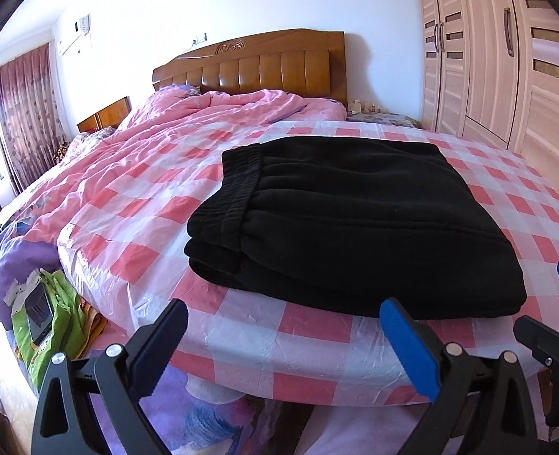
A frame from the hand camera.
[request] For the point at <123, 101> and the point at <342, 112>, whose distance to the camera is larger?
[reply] The point at <123, 101>.
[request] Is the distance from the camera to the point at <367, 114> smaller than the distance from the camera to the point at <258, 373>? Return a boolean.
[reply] False
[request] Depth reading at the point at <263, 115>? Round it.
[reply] About 3 feet.
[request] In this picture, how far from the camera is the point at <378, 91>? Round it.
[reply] About 5 feet.
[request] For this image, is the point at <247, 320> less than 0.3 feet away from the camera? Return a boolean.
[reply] False
